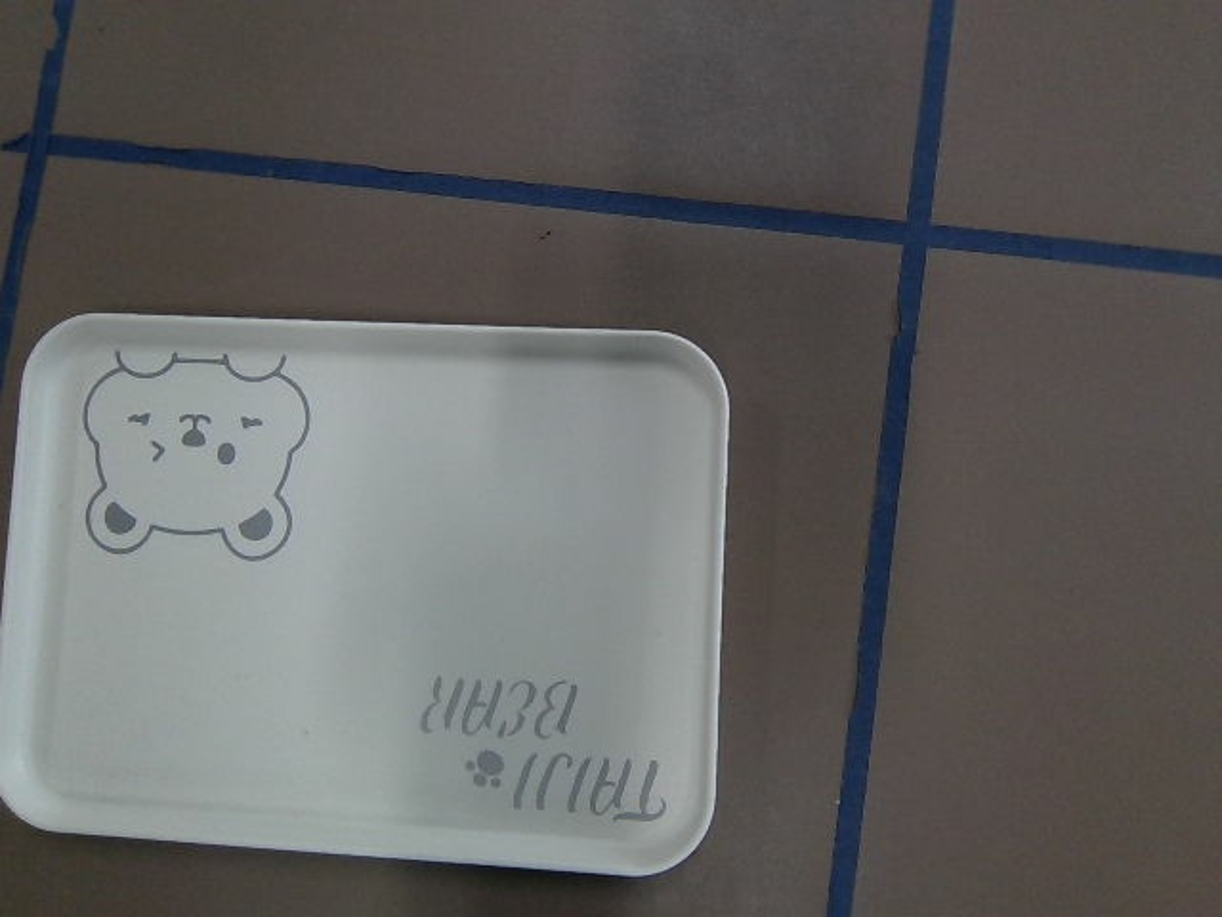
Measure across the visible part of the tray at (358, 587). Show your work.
True size ≈ 22.5 cm
Edges: (352, 853), (371, 324)
Size in pixels = √((371 - 352)² + (853 - 324)²) = 529 px
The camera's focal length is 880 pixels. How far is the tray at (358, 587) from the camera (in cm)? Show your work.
Distance = focal length × true size / size in pixels = 880 × 22.5 / 529 = 37.4 cm
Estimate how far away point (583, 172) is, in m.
0.393
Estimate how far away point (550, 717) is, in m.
0.374
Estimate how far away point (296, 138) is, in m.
0.402
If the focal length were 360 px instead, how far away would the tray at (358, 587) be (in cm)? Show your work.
Distance = focal length × true size / size in pixels = 360 × 22.5 / 529 = 15.3 cm
